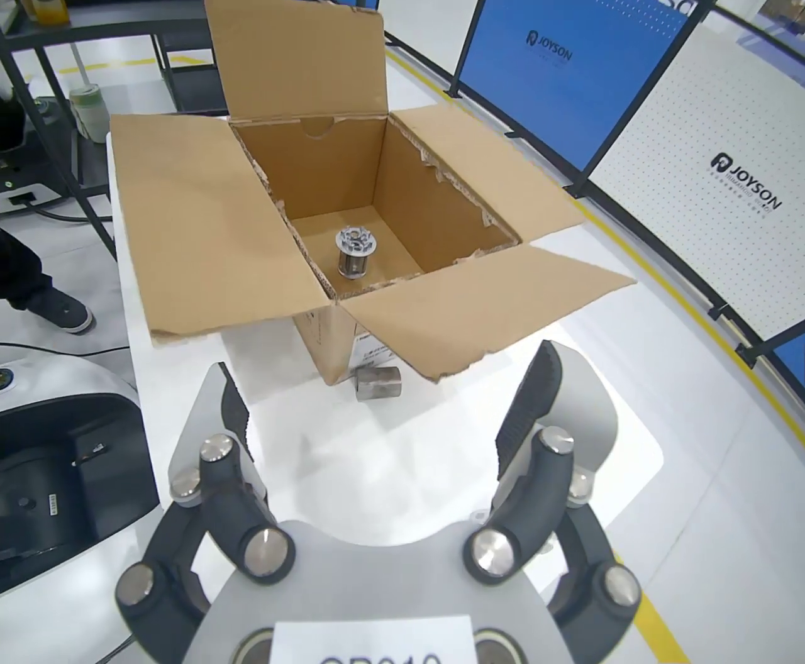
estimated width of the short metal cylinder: 5.4 cm
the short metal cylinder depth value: 35.4 cm
